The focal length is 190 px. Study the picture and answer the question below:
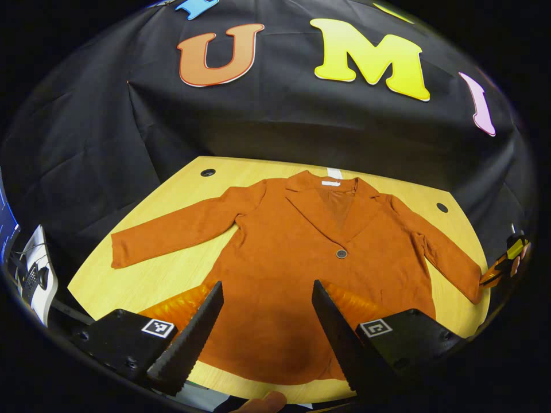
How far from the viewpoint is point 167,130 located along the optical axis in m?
0.574

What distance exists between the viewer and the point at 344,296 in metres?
0.109

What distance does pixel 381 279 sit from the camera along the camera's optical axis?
0.858 feet

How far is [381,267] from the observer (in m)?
0.283

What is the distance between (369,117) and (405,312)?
1.653 feet

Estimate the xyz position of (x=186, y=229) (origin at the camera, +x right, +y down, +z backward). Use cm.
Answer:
(-20.1, 5.9, -38.0)

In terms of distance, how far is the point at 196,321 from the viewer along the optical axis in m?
0.077

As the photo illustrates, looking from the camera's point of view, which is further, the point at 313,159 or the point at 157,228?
the point at 313,159

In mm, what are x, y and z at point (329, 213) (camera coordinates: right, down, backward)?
(124, 18, -408)

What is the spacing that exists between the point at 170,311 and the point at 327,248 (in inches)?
11.83

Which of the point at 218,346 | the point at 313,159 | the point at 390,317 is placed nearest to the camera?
the point at 390,317

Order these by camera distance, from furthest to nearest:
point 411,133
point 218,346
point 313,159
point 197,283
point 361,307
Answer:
point 313,159 → point 411,133 → point 197,283 → point 218,346 → point 361,307

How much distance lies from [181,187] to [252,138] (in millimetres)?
289

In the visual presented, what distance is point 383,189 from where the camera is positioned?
484mm

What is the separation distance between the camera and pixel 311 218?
1.303 feet

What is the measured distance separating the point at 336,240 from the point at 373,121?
37.4cm

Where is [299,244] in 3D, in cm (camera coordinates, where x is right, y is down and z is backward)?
(4.6, 8.2, -34.6)

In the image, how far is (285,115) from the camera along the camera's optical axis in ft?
1.494

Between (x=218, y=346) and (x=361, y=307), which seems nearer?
(x=361, y=307)

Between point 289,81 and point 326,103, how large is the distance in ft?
0.388

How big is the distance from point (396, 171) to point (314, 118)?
0.326 metres

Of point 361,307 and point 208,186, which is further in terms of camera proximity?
point 208,186

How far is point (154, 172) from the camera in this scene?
2.287 ft
